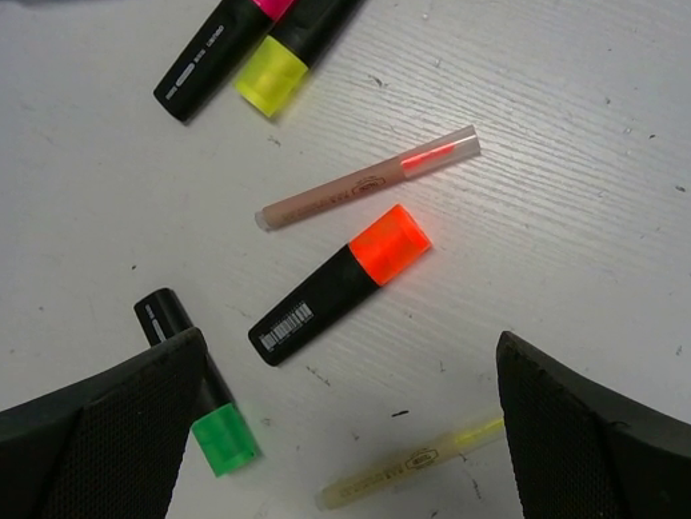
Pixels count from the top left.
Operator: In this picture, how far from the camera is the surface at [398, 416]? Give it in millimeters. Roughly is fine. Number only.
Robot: 263
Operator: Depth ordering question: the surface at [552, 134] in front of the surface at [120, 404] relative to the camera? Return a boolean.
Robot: false
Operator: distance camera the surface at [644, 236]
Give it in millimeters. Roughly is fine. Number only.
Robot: 233
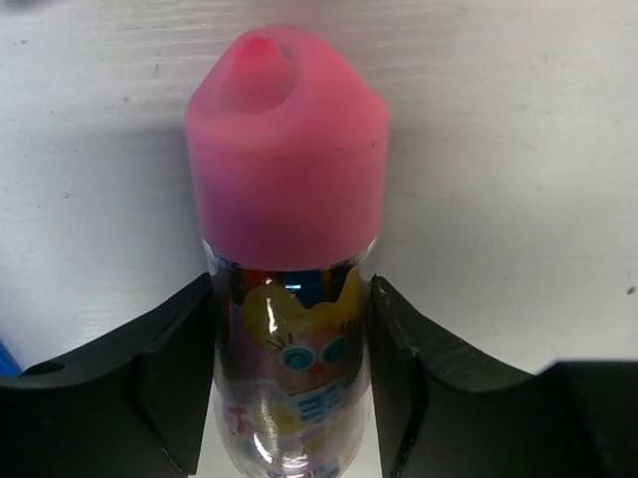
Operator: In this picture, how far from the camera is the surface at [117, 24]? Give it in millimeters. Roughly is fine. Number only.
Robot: 105
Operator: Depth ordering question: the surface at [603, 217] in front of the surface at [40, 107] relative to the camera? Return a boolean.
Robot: false
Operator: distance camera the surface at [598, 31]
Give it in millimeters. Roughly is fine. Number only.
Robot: 112
